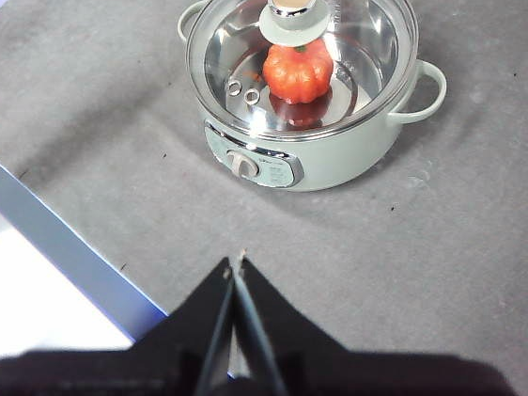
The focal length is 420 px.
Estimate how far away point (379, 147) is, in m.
0.455
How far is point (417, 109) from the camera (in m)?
0.541
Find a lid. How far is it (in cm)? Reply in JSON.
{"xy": [295, 9], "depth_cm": 39.1}
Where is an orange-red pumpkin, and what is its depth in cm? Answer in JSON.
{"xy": [298, 71], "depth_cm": 46.6}
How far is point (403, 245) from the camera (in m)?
0.472
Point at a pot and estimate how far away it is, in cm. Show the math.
Pixel: (340, 163)
Edges: (204, 121), (415, 19)
Size in the image = sqrt((415 - 204)^2 + (121 - 19)^2) = 234 px
Physical size ≈ 23.6 cm
Distance = focal length * physical size / size in the image = 420 * 23.6 / 234 = 42.4 cm
